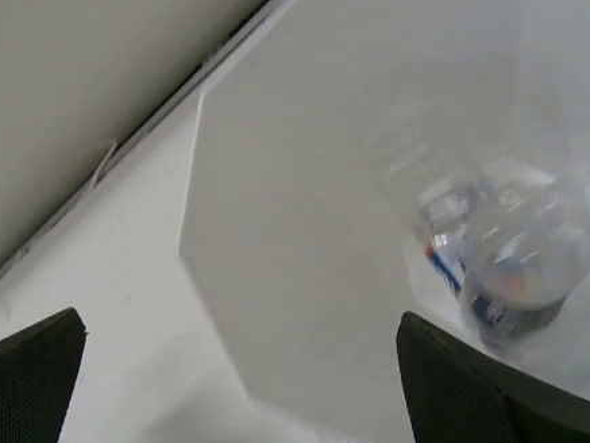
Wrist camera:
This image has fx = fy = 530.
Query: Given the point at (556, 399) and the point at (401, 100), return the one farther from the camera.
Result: point at (401, 100)
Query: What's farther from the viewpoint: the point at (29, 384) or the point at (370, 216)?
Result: point at (370, 216)
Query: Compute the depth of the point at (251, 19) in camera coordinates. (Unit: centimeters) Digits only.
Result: 63.2
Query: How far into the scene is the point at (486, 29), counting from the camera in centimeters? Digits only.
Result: 27.6
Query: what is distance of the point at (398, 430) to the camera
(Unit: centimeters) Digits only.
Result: 22.3
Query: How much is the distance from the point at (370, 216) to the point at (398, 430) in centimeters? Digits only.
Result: 17.8
